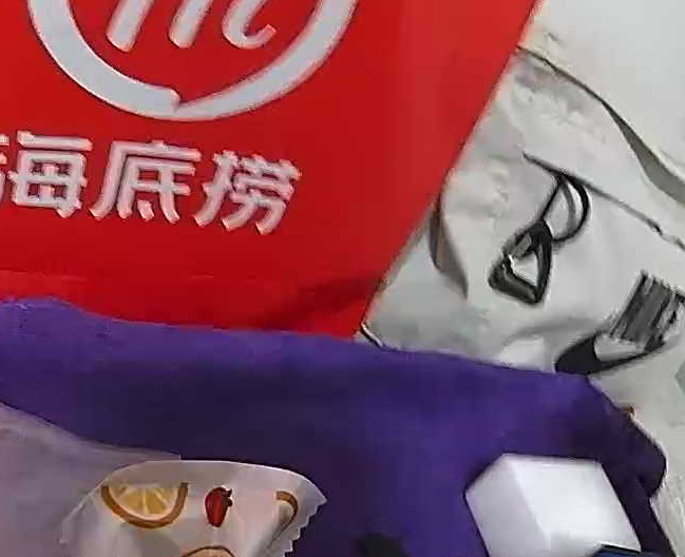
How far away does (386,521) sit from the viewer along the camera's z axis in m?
0.241

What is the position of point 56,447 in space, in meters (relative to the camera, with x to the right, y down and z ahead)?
(-0.089, 0.052, 0.184)

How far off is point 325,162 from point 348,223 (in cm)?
2.9

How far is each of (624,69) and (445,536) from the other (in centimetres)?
42.9

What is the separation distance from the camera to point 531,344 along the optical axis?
12.75 inches

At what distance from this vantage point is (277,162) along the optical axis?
201 millimetres

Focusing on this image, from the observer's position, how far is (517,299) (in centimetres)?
30.1

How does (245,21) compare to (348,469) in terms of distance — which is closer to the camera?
(245,21)

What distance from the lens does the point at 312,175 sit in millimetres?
211

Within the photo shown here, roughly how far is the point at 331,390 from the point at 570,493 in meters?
0.117

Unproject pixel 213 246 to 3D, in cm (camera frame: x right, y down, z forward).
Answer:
(-4.2, -1.1, 21.3)

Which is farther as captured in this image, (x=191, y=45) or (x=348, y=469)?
(x=348, y=469)

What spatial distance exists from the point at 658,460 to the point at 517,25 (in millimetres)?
233

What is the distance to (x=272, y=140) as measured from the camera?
0.642ft

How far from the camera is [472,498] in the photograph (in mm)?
268

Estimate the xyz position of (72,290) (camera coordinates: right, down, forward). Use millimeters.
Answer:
(-87, 2, 200)

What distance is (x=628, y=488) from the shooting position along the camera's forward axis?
0.302m

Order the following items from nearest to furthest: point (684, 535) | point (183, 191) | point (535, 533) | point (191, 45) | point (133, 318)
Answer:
1. point (191, 45)
2. point (183, 191)
3. point (133, 318)
4. point (535, 533)
5. point (684, 535)

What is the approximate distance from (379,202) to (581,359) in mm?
174

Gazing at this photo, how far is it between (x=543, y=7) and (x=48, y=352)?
0.390 metres

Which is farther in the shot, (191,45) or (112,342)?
(112,342)

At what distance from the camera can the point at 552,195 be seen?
0.977ft

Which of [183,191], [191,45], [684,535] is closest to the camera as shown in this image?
[191,45]
